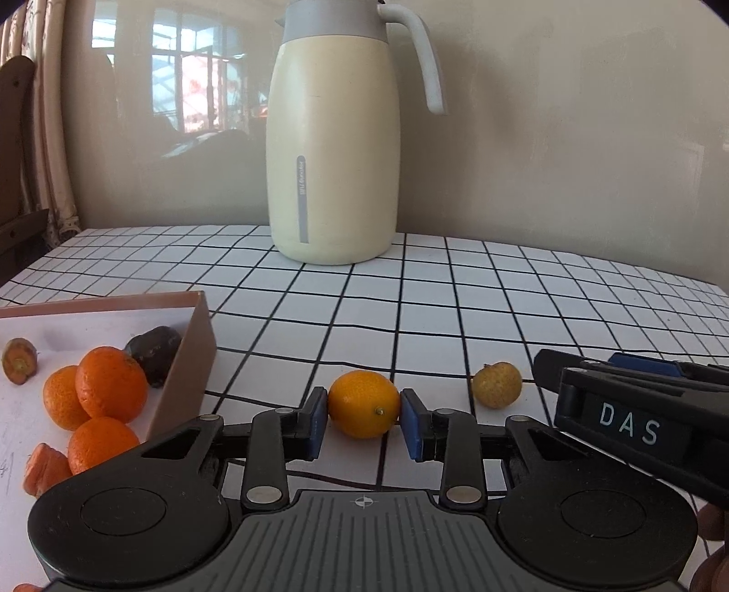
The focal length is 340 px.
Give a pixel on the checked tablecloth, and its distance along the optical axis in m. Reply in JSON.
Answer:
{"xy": [456, 310], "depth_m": 0.266}

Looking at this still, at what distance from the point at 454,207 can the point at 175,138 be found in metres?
0.42

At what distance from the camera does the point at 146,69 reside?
34.5cm

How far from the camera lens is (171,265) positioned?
1.080ft

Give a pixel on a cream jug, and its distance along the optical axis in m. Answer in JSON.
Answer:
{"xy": [333, 146], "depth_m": 0.263}

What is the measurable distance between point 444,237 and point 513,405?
26.1cm

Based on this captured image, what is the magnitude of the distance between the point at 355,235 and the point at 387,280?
0.05 metres

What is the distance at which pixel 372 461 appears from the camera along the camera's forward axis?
154 mm

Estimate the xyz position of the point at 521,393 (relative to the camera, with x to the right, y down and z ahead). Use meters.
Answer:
(0.097, 0.049, 0.190)

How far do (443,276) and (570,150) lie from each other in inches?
10.22

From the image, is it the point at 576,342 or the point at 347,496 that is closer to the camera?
the point at 347,496

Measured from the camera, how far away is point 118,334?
0.633 feet

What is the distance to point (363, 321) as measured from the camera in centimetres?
25.1

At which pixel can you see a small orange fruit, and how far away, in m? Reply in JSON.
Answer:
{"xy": [363, 403], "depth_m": 0.139}

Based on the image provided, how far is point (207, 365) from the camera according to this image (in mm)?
193

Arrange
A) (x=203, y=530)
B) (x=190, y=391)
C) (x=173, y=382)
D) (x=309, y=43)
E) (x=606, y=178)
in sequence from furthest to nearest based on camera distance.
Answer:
(x=606, y=178) → (x=309, y=43) → (x=190, y=391) → (x=173, y=382) → (x=203, y=530)

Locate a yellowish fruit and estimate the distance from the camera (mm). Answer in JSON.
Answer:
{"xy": [497, 385], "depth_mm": 170}

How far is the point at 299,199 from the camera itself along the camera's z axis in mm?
287

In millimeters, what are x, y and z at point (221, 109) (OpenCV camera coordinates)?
(-196, -284, 381)

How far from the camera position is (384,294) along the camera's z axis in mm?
284

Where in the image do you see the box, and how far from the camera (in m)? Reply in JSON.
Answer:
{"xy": [185, 364], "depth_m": 0.156}

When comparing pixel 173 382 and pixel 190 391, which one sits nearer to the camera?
pixel 173 382
